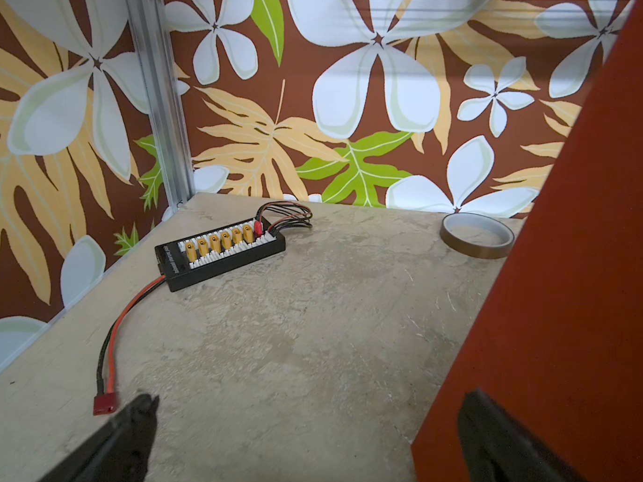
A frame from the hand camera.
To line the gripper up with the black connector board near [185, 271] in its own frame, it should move 13.5 cm left and 9.5 cm down.
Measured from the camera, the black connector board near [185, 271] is 32.9 cm away.
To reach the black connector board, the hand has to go left.
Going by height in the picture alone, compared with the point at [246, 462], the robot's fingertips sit higher.
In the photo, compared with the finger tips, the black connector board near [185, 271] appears higher.
